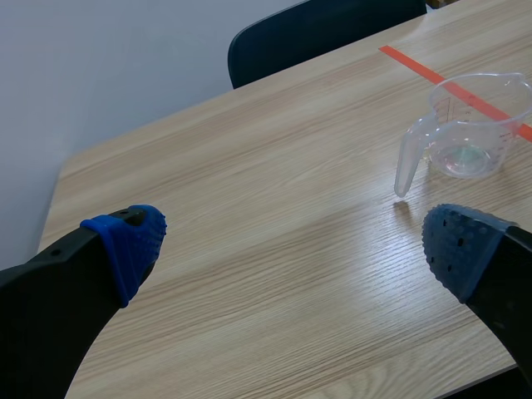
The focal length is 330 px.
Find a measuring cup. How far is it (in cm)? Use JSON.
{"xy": [471, 125], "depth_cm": 31.2}
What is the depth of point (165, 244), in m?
0.429
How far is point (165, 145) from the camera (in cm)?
59.0
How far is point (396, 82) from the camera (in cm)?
53.3
